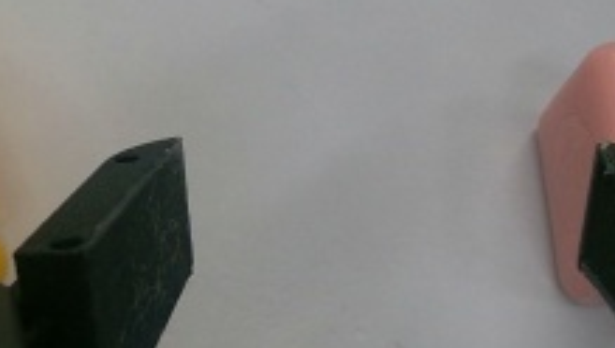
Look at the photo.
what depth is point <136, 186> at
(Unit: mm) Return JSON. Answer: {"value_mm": 90}
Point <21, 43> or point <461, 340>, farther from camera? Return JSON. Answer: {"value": "point <21, 43>"}
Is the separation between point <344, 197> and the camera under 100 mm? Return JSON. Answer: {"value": false}
